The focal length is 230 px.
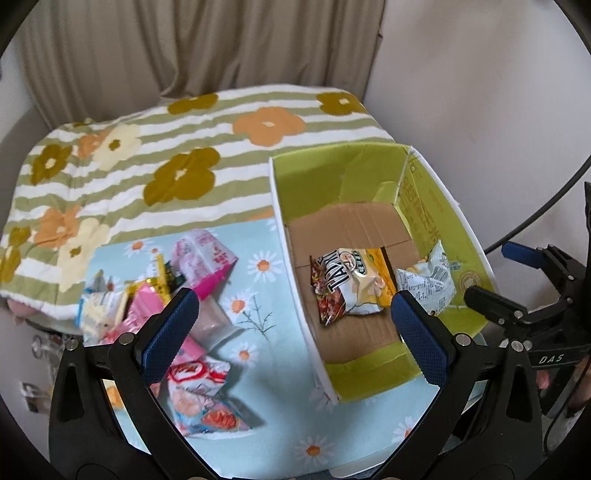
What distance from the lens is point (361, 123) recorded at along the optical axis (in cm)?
89.3

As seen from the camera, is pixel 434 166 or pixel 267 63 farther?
pixel 267 63

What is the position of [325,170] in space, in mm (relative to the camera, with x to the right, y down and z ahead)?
(45, -86, 342)

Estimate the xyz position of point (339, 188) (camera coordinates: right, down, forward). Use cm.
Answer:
(7.6, -6.6, 39.0)

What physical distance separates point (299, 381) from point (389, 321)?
0.523 ft

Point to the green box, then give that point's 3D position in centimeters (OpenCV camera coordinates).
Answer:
(476, 255), at (25.0, 4.1, 24.1)

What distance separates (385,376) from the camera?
0.19m

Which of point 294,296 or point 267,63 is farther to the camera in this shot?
point 267,63

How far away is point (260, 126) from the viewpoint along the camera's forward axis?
0.85m

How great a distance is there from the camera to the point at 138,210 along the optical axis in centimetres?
57.7

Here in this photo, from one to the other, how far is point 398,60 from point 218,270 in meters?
1.21

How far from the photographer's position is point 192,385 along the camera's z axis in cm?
18.5

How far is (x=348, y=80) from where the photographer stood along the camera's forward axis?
1.16 meters

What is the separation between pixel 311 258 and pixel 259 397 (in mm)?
223

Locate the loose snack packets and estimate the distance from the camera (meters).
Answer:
(154, 295), 0.244 meters

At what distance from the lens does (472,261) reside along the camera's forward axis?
0.25 m

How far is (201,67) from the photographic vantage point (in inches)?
36.25

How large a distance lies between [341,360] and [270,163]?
285 mm

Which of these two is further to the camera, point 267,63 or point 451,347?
point 267,63

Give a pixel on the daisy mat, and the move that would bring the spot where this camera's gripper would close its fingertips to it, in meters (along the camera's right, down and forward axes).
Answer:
(266, 417), offset (-0.040, 0.223, 0.092)
